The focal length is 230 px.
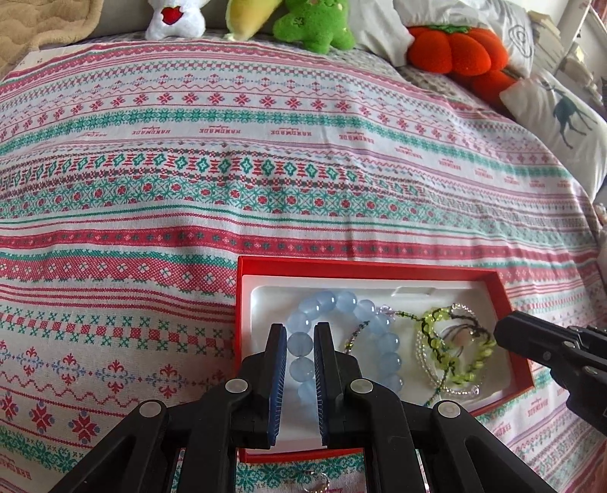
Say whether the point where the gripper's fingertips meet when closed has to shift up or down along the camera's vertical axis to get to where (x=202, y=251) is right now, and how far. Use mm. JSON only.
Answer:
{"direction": "up", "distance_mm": 37}

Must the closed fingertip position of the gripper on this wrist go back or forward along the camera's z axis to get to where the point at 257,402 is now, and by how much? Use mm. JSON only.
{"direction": "back", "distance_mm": 58}

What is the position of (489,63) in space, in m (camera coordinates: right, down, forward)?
(0.494, -0.511, 0.479)

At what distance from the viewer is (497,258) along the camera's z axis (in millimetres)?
251

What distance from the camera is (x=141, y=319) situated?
0.136 m

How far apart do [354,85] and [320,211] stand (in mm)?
217

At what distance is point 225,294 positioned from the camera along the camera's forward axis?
0.563 ft

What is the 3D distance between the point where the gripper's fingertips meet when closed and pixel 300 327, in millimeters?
4

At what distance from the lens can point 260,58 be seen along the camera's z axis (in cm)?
29.0

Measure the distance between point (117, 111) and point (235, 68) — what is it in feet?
0.494

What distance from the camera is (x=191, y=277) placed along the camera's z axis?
16.8 cm

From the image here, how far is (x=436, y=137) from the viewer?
32.9 cm

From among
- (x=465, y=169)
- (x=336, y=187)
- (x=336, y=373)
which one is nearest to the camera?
(x=336, y=373)

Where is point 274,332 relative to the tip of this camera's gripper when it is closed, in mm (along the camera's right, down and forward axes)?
(-11, -3, -19)

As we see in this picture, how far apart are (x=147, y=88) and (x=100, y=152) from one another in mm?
116

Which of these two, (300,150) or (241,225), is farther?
(300,150)

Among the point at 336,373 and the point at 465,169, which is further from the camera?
the point at 465,169

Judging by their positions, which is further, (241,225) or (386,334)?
(241,225)

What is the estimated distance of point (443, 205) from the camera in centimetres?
27.2

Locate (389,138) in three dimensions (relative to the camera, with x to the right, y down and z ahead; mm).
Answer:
(104, -139, 301)

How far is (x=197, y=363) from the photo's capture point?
0.139 metres

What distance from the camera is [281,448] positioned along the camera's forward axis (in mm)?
98

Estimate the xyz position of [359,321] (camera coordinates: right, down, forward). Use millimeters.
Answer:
(30, 35, 146)

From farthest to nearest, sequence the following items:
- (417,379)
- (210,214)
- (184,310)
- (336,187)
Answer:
(336,187)
(210,214)
(184,310)
(417,379)

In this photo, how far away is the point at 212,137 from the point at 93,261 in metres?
0.158

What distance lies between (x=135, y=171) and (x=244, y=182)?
0.291ft

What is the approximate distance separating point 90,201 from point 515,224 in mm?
485
